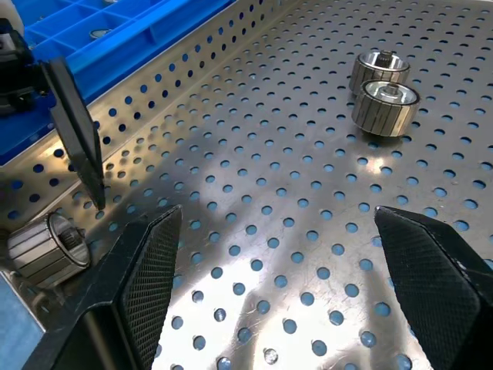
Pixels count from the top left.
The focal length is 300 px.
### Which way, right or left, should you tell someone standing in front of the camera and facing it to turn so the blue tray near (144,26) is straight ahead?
right

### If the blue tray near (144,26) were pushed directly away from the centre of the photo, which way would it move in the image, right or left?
left

